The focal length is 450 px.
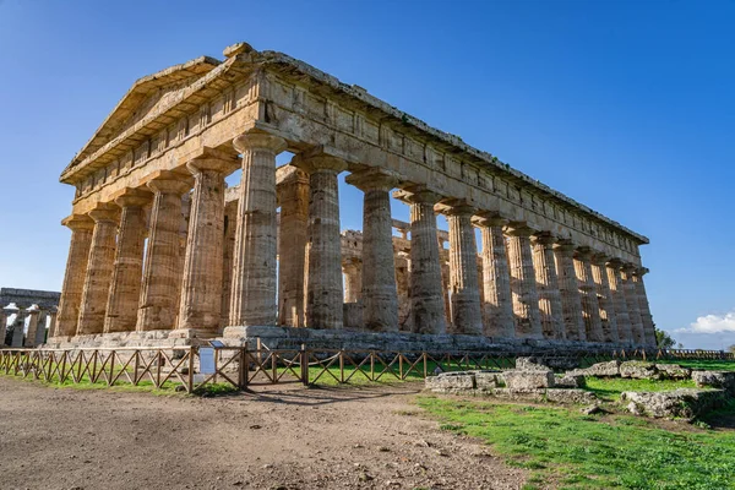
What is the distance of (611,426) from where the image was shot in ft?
23.8

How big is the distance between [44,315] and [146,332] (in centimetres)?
3912

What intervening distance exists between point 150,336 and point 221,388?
8305 mm

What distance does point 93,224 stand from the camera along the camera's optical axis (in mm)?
27078

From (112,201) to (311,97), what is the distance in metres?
13.1

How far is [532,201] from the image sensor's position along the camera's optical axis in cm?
2984

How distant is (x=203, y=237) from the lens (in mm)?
17828

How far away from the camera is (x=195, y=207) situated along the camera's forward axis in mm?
18109

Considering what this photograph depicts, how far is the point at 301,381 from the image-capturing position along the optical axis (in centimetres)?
1225

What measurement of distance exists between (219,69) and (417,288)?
12.6 metres

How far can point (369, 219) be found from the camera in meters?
20.2

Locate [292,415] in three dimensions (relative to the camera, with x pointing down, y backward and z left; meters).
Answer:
(3.12, -8.30, 1.38)

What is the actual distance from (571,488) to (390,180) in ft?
55.2

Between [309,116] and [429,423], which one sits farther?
[309,116]

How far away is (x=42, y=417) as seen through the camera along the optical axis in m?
8.46

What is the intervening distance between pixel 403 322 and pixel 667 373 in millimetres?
22329

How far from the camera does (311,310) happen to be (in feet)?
57.1

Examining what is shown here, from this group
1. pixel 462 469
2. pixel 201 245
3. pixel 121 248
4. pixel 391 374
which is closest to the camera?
pixel 462 469

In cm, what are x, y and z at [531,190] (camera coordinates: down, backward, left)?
(-356, -2962, -1068)

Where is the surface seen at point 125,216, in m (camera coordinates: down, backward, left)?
(-1.46, -23.08, 12.31)

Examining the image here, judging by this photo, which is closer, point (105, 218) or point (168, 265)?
point (168, 265)

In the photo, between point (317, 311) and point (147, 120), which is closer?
point (317, 311)

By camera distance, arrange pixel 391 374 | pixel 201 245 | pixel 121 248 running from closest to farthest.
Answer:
pixel 391 374
pixel 201 245
pixel 121 248
